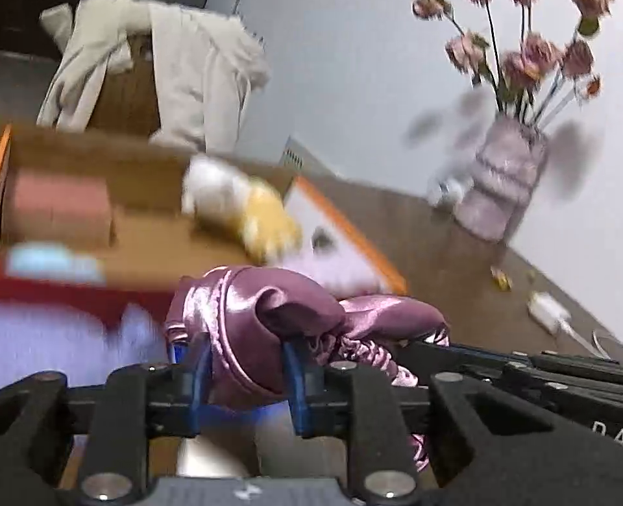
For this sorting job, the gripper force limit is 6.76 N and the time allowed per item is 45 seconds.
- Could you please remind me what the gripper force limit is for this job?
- The gripper force limit for this job is 6.76 N.
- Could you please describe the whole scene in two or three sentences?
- A black gripper holds a piece of shiny purple fabric in front of an open box on a dark brown surface. The box contains a few blurry items, including a pinkish block and a white and yellow object. Behind it, a pale garment is draped over what looks like a chair, and a vase of dusty pink flowers stands by a light wall.
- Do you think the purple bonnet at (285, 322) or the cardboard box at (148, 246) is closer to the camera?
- the purple bonnet
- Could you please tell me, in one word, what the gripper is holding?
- Fabric
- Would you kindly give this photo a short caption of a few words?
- Gripper holding shiny purple fabric
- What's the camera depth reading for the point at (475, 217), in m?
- ~0.913 m
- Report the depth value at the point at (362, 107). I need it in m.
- ~1.419 m
